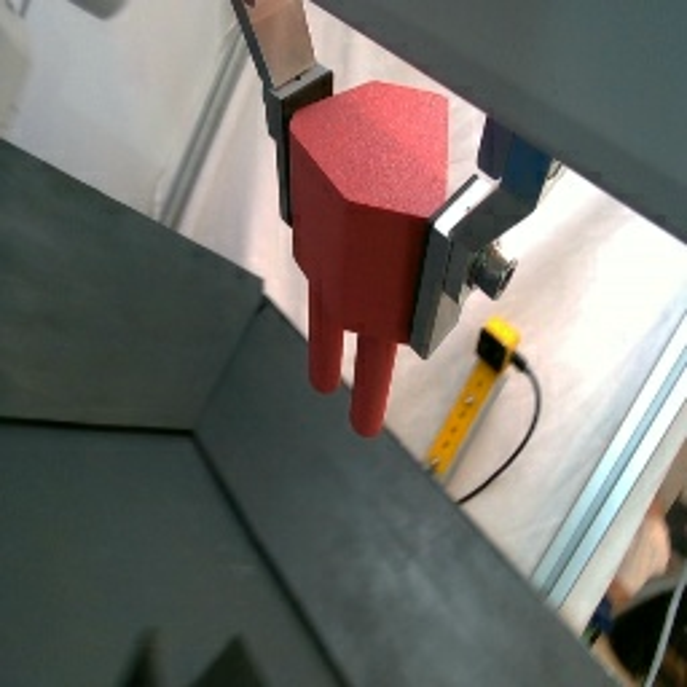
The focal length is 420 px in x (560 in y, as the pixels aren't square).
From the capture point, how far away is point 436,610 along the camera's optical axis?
0.45 m

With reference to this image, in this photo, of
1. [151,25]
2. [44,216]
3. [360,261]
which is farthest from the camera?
[151,25]

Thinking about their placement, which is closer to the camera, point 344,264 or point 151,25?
point 344,264

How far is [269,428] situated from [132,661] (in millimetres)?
334

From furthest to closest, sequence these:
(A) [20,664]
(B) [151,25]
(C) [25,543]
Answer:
1. (B) [151,25]
2. (C) [25,543]
3. (A) [20,664]

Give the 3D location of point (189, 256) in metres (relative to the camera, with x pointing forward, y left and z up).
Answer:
(0.593, 0.207, 0.095)

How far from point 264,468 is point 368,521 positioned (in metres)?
0.14

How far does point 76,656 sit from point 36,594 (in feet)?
0.16

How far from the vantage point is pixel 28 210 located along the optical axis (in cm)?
42.3

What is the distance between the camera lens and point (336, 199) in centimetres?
11.3

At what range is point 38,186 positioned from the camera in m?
0.43

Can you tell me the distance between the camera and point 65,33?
78.4 centimetres

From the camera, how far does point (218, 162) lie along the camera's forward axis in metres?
0.96

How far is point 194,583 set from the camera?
1.301 feet

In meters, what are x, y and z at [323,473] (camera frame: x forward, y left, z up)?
(0.535, 0.016, -0.122)

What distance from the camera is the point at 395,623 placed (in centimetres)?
43.9

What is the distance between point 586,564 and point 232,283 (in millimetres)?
557

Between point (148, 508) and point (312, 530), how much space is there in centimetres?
18.1

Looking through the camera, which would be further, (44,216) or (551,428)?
(551,428)

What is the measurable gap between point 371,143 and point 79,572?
351 millimetres

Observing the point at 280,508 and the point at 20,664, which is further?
the point at 280,508

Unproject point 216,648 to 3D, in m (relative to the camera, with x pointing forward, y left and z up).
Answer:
(0.361, 0.104, -0.197)

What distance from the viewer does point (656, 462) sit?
50.2 cm
